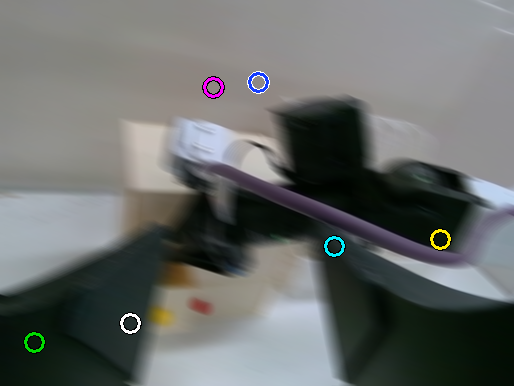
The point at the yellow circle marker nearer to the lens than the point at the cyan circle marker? no
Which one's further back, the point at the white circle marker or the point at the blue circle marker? point at the blue circle marker
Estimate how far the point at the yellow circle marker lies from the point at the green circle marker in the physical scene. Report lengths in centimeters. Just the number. 27.8
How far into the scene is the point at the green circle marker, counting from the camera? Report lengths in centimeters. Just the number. 6.0
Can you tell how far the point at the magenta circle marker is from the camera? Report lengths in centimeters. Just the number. 70.2
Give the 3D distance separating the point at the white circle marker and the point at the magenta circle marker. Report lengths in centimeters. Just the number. 64.9
